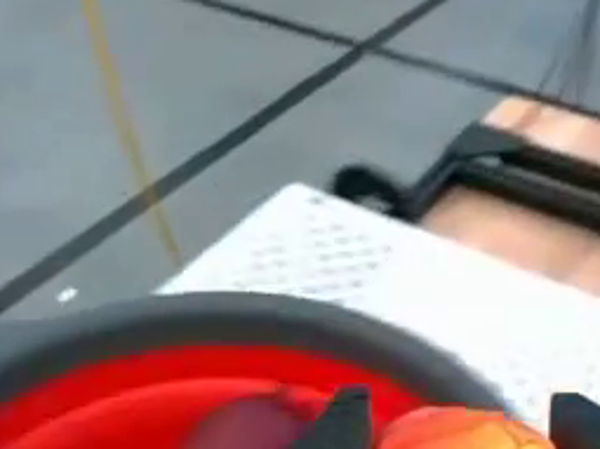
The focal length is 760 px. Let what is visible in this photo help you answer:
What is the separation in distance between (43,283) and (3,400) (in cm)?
173.5

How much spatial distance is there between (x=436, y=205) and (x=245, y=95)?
2.02m

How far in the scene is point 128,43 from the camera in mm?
2939

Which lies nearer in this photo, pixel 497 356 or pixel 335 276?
pixel 497 356

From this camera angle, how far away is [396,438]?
0.09m

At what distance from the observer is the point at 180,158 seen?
2.32 m

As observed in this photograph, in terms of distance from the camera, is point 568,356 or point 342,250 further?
point 342,250

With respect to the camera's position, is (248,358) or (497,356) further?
(497,356)

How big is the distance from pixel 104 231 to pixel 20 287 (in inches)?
10.36

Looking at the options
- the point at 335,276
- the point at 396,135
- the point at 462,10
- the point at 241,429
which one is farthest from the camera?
the point at 462,10

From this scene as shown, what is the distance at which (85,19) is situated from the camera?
10.195ft

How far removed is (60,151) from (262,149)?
58.8 centimetres

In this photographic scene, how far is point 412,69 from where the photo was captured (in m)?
2.71

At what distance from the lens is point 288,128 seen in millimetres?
2431

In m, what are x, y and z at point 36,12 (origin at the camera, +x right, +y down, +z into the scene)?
(-1.007, -0.813, 3.175)

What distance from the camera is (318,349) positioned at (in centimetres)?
24.8

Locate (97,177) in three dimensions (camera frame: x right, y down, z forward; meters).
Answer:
(-0.559, -0.126, 2.247)

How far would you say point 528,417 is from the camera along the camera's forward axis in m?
0.30

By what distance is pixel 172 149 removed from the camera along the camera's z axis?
7.728 ft

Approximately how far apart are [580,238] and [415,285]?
293mm

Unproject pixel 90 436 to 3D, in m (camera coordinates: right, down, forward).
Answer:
(-0.067, 0.068, 0.250)

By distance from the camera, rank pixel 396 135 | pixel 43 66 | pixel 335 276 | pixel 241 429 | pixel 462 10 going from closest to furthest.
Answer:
1. pixel 241 429
2. pixel 335 276
3. pixel 396 135
4. pixel 43 66
5. pixel 462 10

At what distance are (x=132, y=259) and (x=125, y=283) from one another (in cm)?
8.9
